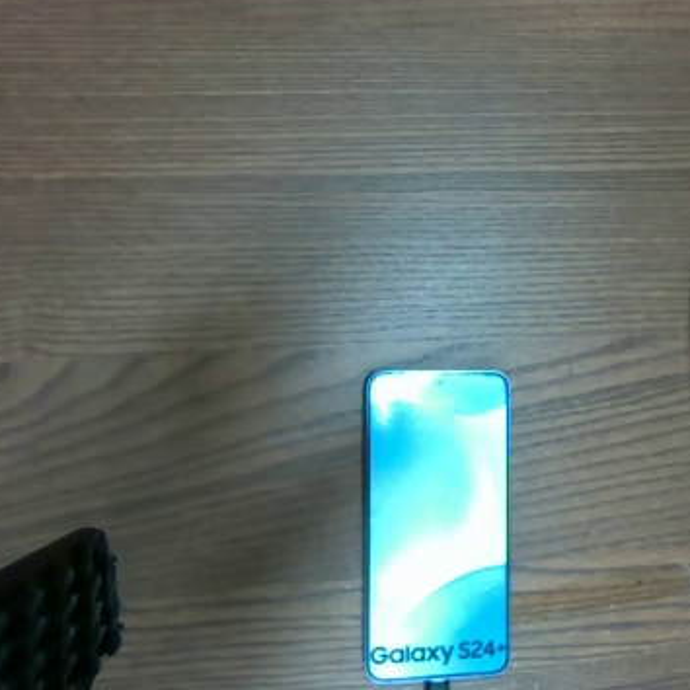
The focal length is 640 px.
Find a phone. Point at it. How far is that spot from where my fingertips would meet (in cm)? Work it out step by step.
Where the fingertips would meet: at (418, 565), depth: about 9.5 cm
Phone: at (437, 410), depth: about 32.9 cm
Ahead = object depth - fingertip depth = 32.9 - 9.5 = 23.4 cm
Right of the fingertips: about 0.7 cm
Down from the fingertips: about 0.2 cm
Straight-line distance = sqrt(ahead^2 + right^2 + down^2) = sqrt(23.4^2 + 0.7^2 + 0.2^2) = 23.4 cm
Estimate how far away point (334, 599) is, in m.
0.326
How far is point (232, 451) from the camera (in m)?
0.321
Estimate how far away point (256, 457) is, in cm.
32.2
